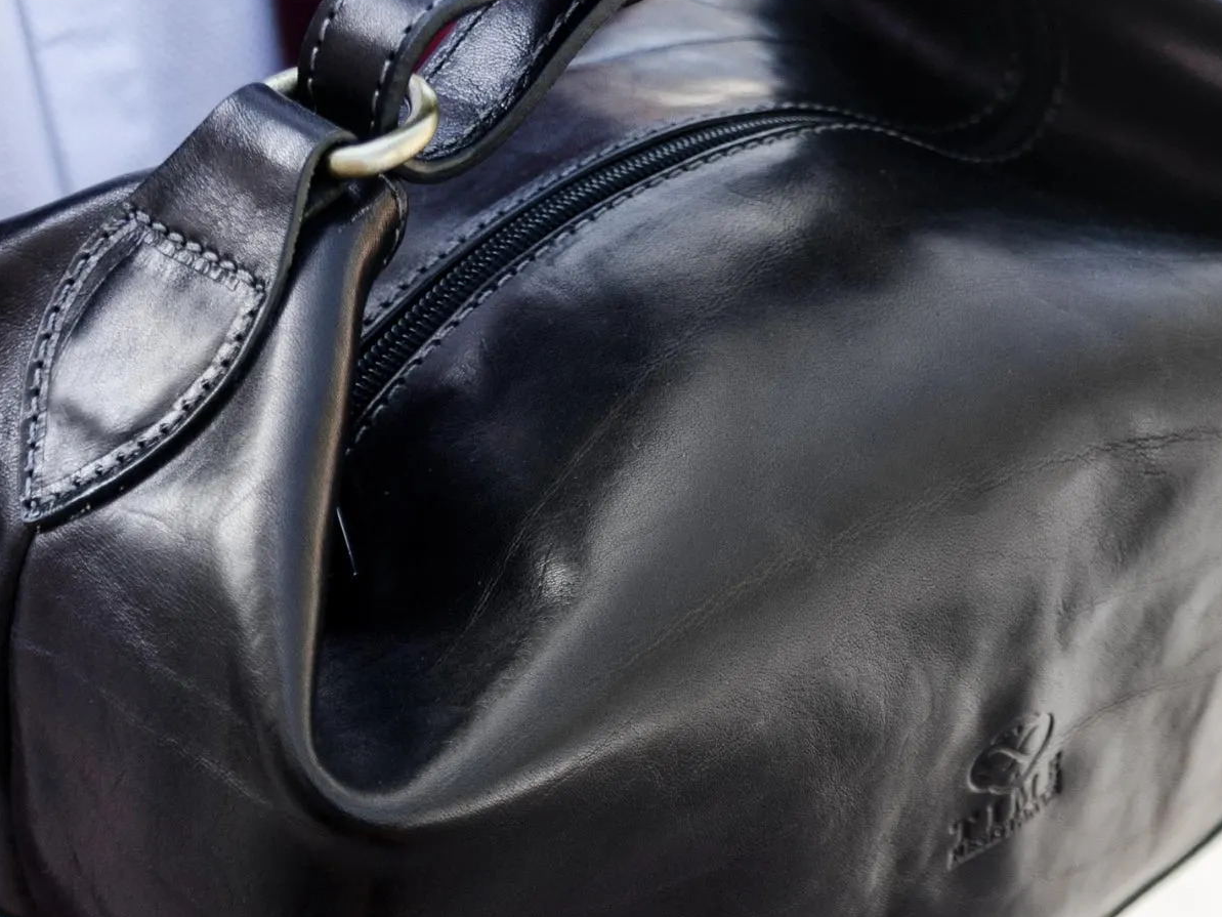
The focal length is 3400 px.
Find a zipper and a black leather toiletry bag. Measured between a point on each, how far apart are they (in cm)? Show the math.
Zipper: pixel (545, 223), depth ≈ 58.1 cm
Black leather toiletry bag: pixel (620, 535), depth ≈ 54.8 cm
Gap in the image plane ≈ 5.6 cm
Depth gap = 58.1 − 54.8 = 3.3 cm
Distance = √(gap in the image plane² + depth gap²) = √(5.6² + 3.3²) = 6.5 cm
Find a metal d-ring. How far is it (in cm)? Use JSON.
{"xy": [393, 137], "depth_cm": 52.0}
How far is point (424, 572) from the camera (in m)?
0.551
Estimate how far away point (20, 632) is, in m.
0.547
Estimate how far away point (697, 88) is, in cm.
61.8
